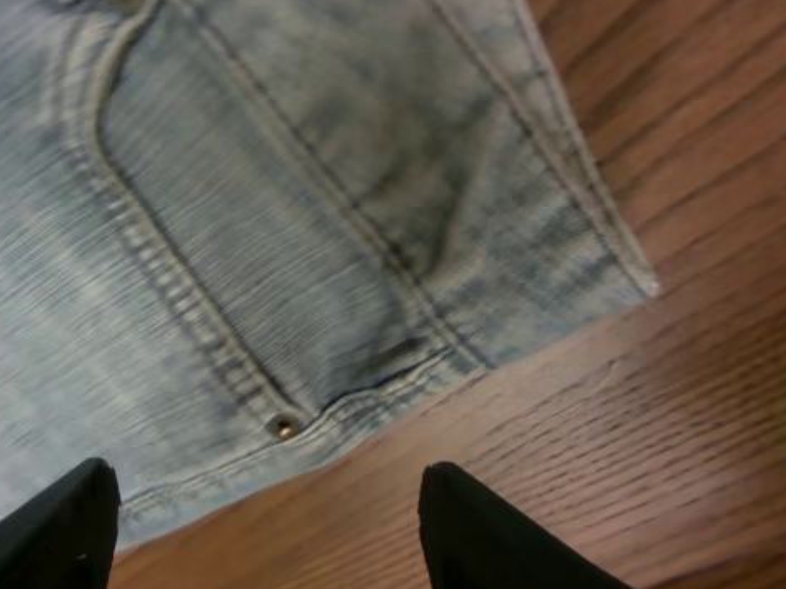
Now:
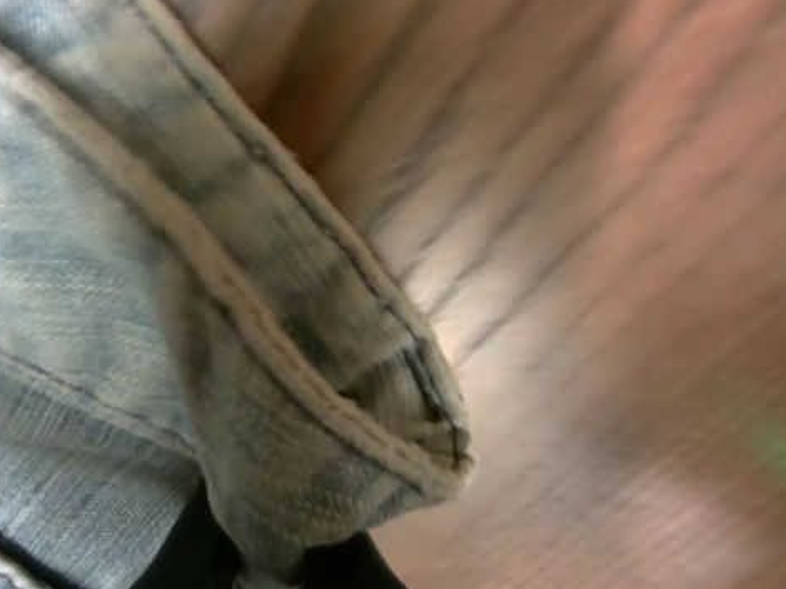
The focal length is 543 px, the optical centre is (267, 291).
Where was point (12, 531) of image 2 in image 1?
[245, 323]
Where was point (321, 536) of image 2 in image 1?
on the gripper
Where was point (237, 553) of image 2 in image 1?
on the gripper
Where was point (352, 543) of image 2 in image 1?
on the gripper
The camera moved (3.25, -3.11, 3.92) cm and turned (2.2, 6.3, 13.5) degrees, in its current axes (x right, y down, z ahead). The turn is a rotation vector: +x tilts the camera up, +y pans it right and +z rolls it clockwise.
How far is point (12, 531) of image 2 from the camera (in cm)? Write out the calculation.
Same point in image 1: (245, 323)
Lens distortion: small
Corrected for the turn = (245, 323) rotated by (-2.2, -6.3, -13.5) degrees = (196, 356)
Disparity in x = 196 - 12 = 184 px
Pixels from centre = 196 - 267 = -71 px
Depth = (focal length × move right - pixels from centre × move ahead) / disparity = (543 × 3.25 - (-71) × 3.92) / 184 = (1764.75 - (-278.32)) / 184 = 2043.07 / 184 = 11.1 cm
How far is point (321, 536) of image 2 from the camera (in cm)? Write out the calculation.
Same point in image 1: it moves with the camera, so can't triangulate
Depth by eye ≈ 6.6 cm
